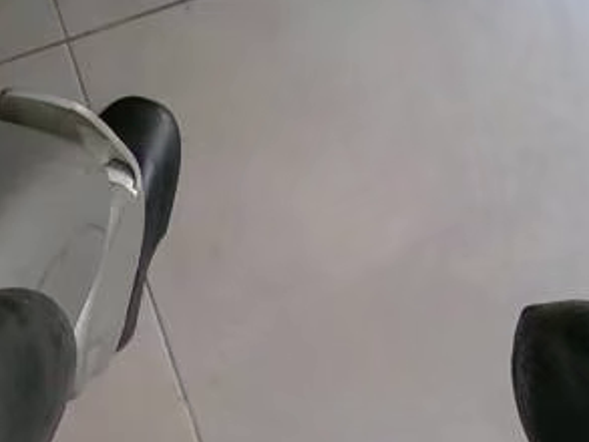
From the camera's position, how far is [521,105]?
0.634 meters

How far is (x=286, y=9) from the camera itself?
0.606 m

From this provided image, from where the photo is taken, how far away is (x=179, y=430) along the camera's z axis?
0.650 metres

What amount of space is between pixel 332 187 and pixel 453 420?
8.52 inches

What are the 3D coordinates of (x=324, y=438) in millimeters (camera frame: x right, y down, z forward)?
(24, 179, 664)

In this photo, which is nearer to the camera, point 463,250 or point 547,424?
point 547,424

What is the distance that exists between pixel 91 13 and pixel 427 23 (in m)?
0.245

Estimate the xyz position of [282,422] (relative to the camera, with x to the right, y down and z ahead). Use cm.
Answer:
(-1.0, 16.5, 65.7)

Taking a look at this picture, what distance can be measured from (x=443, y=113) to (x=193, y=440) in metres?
0.323

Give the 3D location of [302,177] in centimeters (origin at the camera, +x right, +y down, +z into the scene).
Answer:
(0.5, -3.2, 62.6)

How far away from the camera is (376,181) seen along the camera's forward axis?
632mm

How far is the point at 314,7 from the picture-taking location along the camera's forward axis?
23.92 inches

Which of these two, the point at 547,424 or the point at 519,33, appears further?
the point at 519,33

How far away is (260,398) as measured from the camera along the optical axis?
0.652 meters

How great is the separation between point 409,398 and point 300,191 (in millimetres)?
191

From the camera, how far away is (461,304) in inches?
25.77

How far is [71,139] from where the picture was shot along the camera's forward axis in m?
0.236

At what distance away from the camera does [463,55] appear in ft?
2.047

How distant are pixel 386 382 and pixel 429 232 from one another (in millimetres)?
126

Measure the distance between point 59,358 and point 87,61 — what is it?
536mm
